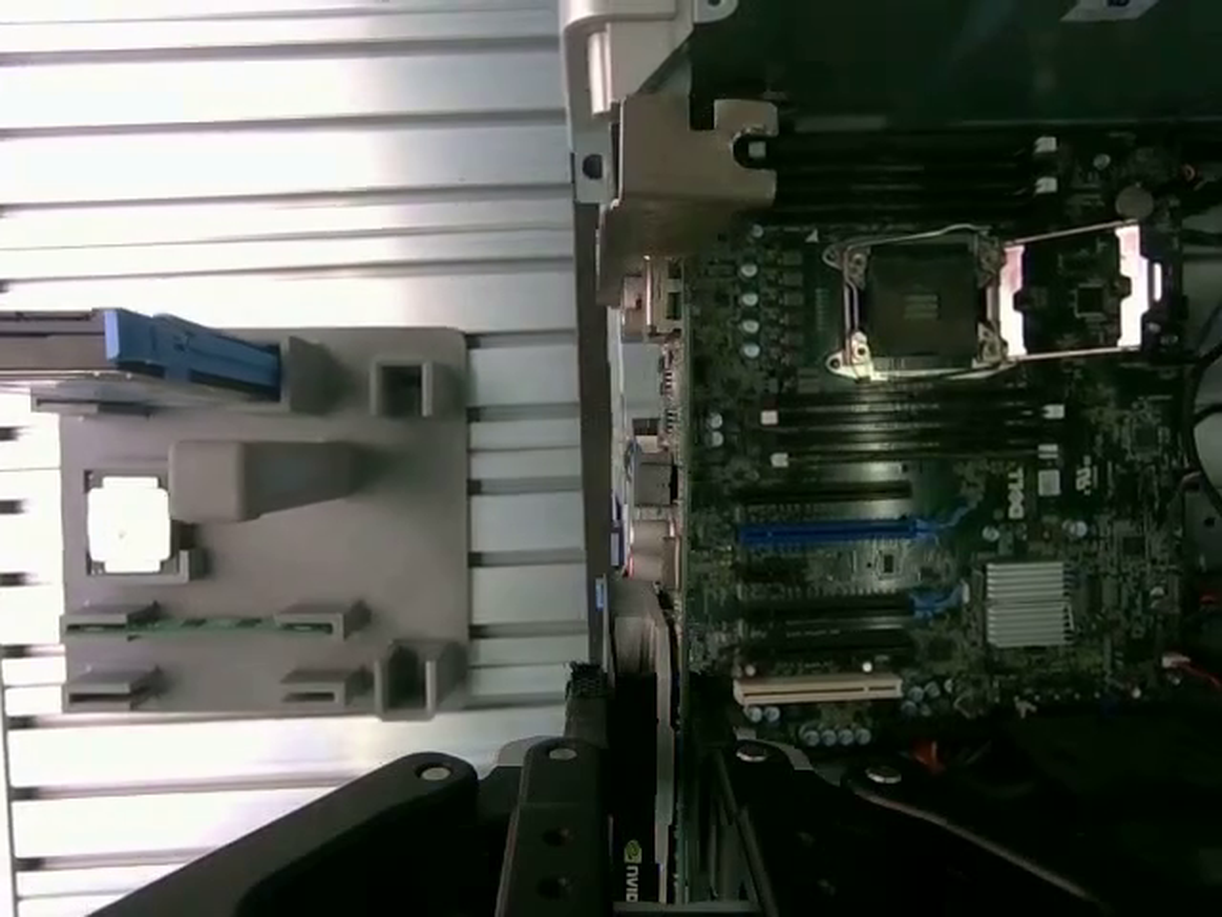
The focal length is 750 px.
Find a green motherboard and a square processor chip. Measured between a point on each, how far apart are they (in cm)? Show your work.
Green motherboard: at (919, 499), depth ≈ 39.7 cm
Square processor chip: at (132, 528), depth ≈ 38.6 cm
Difference across the image ≈ 41.2 cm
Depth difference = 39.7 − 38.6 = 1.1 cm
Total distance = √(difference across the image² + depth difference²) = √(41.2² + 1.1²) = 41.2 cm
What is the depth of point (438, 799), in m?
0.093
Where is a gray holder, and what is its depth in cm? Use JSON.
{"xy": [266, 402], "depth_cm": 36.6}
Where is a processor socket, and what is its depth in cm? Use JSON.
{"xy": [919, 308], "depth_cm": 39.2}
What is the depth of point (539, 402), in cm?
41.2
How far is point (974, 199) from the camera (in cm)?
39.0
